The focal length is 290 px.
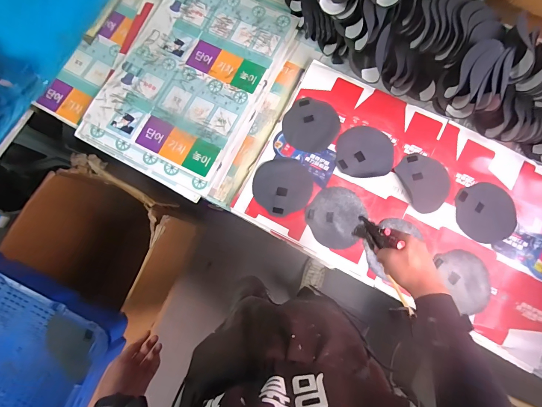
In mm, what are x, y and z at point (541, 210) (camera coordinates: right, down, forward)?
(678, 15, 704)

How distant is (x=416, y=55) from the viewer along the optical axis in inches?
26.20

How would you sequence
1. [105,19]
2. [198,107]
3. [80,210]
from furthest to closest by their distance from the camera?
[80,210] > [105,19] > [198,107]

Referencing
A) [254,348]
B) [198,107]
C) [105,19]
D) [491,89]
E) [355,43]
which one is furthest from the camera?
[105,19]

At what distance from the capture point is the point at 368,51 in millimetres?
700

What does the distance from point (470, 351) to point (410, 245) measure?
0.516ft

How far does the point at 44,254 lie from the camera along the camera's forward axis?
103.7cm

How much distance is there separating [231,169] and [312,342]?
476mm

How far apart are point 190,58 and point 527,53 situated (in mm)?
830

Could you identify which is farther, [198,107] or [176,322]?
[176,322]

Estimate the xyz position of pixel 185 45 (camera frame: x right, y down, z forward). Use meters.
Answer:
(-0.247, -0.463, 0.839)

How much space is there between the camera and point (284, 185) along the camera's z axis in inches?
29.74

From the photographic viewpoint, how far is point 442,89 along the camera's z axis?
67.3 centimetres

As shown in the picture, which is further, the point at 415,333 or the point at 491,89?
the point at 491,89

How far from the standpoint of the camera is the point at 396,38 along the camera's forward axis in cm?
67.6

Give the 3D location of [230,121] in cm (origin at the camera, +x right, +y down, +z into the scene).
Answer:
(-10.8, -22.5, 78.5)

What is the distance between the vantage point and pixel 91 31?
35.16 inches

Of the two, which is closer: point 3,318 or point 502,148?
point 502,148

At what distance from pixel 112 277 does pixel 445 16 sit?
1.401 meters

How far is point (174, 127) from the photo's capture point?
0.806m

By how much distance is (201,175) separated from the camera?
764 millimetres

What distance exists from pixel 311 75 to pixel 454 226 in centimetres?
54.3

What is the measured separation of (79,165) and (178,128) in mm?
445
